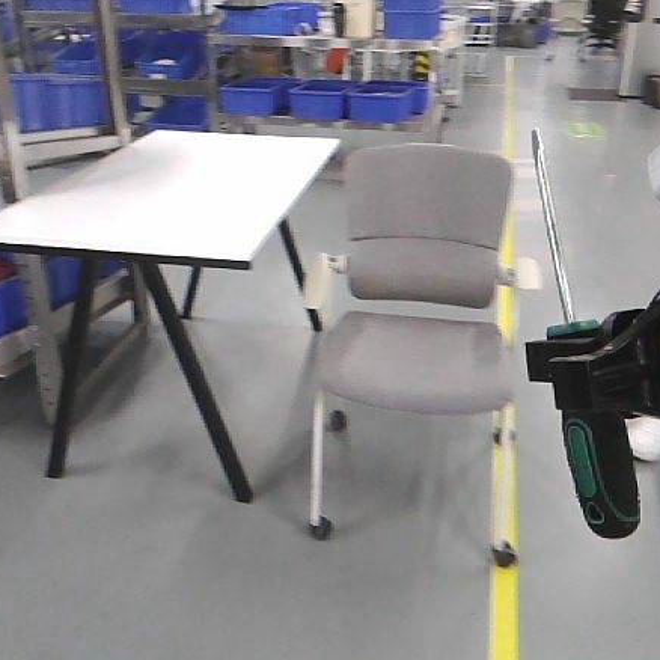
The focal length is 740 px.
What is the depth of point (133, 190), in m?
2.067
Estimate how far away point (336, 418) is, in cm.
232.8
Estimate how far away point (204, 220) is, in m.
1.850
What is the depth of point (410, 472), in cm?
209.2
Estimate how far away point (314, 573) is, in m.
1.776
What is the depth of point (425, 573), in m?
1.778
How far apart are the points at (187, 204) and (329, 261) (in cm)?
40.6
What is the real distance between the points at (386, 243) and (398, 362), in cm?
40.6
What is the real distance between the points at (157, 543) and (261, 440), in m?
0.467
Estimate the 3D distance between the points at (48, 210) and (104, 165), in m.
0.399
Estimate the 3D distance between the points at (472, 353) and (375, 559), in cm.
55.1
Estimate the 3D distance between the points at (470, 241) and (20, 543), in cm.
139.7
